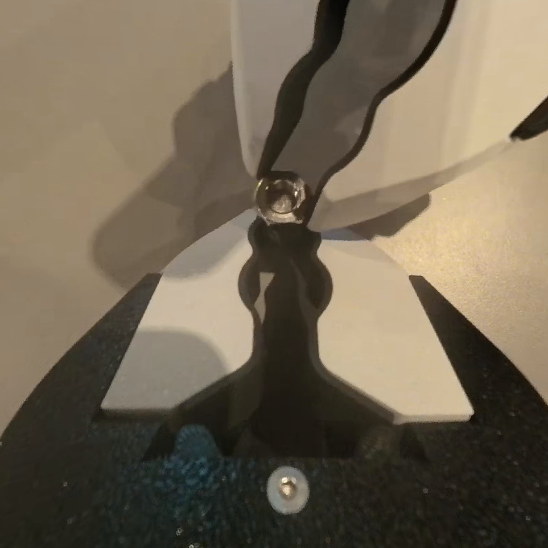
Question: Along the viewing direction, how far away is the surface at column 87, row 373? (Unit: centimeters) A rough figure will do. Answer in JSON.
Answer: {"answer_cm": 7}

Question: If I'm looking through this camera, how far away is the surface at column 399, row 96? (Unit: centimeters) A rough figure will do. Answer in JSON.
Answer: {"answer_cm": 7}

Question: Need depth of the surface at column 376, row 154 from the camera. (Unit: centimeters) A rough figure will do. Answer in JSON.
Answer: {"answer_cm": 8}

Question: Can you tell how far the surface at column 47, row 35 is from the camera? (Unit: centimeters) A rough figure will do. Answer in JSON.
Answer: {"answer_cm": 16}

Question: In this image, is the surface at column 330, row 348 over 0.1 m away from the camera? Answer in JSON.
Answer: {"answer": false}

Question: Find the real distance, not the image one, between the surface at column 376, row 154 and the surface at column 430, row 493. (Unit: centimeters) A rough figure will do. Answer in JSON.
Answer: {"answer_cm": 6}

